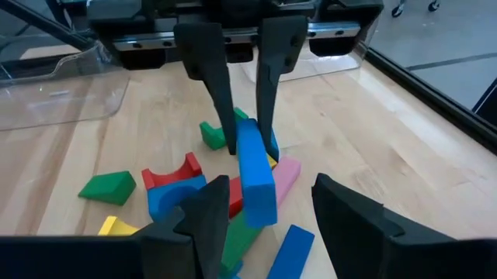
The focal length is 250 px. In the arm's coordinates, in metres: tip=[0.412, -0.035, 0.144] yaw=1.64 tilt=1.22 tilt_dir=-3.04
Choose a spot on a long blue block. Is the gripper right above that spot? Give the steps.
Long blue block: at (289, 263)
Going straight down, the gripper lands at: (274, 183)
Error right in the picture ≈ 0.012 m
Error up in the picture ≈ 0.023 m (measured parallel to the ground, though from here the point appears below the landing spot)
Picture right, in the arm's axes = (cos(yaw), sin(yaw)) = (cos(1.64), sin(1.64)) = (-0.069, 0.998)
Picture up, in the arm's axes = (-sin(yaw), cos(yaw)) = (-0.998, -0.069)
Move = error right · picture right + error up · picture up = 0.012 · (-0.069, 0.998) + 0.023 · (-0.998, -0.069) = (-0.024, 0.010) m
Target = tip + move = (0.412, -0.035) + (-0.024, 0.010) = (0.388, -0.025) m
Distance to move = √((-0.024)² + 0.010²) = 0.026 m
Lined up (within 0.02 m)? 0.026 ≥ 0.02, so no
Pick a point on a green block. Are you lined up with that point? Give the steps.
Green block: at (109, 187)
Going straight down, the gripper lands at: (274, 183)
Error right in the picture ≈ -0.172 m
Error up in the picture ≈ 0.099 m
Picture right, in the arm's axes = (cos(yaw), sin(yaw)) = (cos(1.64), sin(1.64)) = (-0.069, 0.998)
Picture up, in the arm's axes = (-sin(yaw), cos(yaw)) = (-0.998, -0.069)
Move = error right · picture right + error up · picture up = -0.172 · (-0.069, 0.998) + 0.099 · (-0.998, -0.069) = (-0.087, -0.178) m
Target = tip + move = (0.412, -0.035) + (-0.087, -0.178) = (0.325, -0.213) m
Distance to move = √((-0.087)² + (-0.178)²) = 0.198 m
Lined up (within 0.02 m)? 0.198 ≥ 0.02, so no
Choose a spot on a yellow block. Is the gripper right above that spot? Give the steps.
Yellow block: at (114, 227)
Going straight down, the gripper lands at: (274, 183)
Error right in the picture ≈ -0.146 m
Error up in the picture ≈ 0.050 m (measured parallel to the ground, though from here the point appears below the landing spot)
Picture right, in the arm's axes = (cos(yaw), sin(yaw)) = (cos(1.64), sin(1.64)) = (-0.069, 0.998)
Picture up, in the arm's axes = (-sin(yaw), cos(yaw)) = (-0.998, -0.069)
Move = error right · picture right + error up · picture up = -0.146 · (-0.069, 0.998) + 0.050 · (-0.998, -0.069) = (-0.040, -0.149) m
Target = tip + move = (0.412, -0.035) + (-0.040, -0.149) = (0.372, -0.184) m
Distance to move = √((-0.040)² + (-0.149)²) = 0.154 m
Lined up (within 0.02 m)? 0.154 ≥ 0.02, so no
